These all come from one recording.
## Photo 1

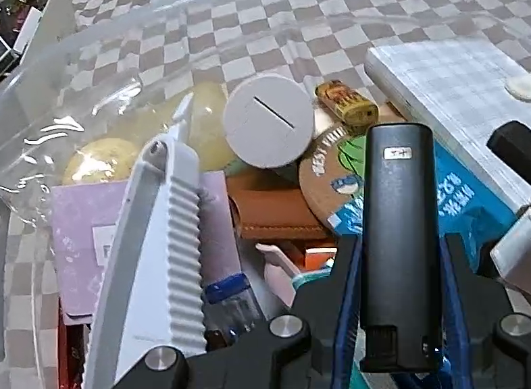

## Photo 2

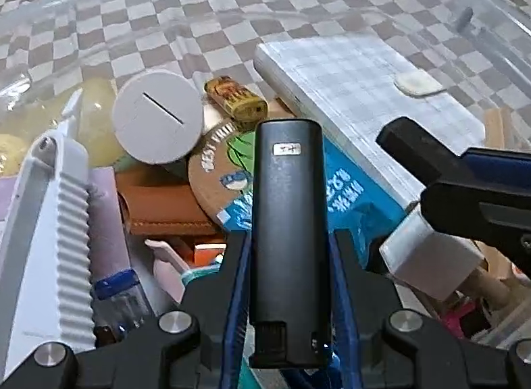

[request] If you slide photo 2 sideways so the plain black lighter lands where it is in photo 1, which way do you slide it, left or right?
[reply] right
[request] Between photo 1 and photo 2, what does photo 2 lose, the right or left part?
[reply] left
